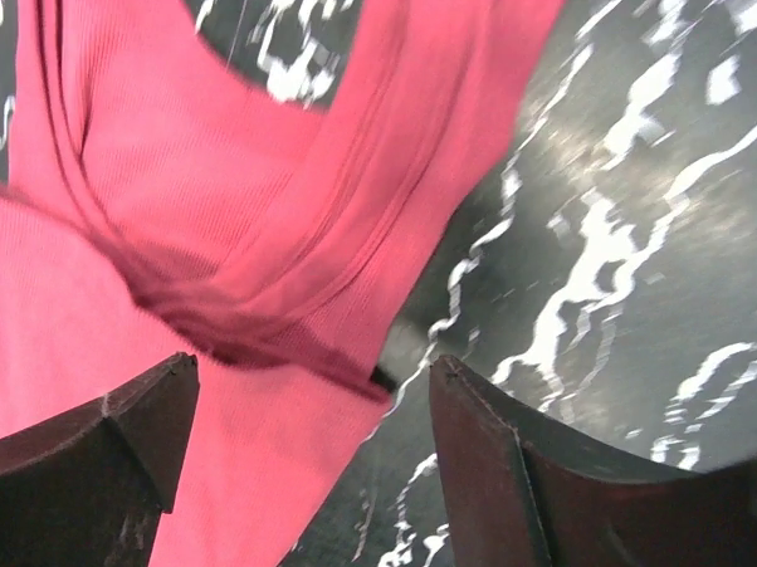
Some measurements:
Query: Identify whether the ribbed cloth at pixel (213, 220) is left or right of the gripper in the image.
Result: left
Query: Along the approach vector, what's the offset from the TCP to the ribbed cloth at pixel (213, 220)? (in centimetres) Don't use digits.
Result: nine centimetres
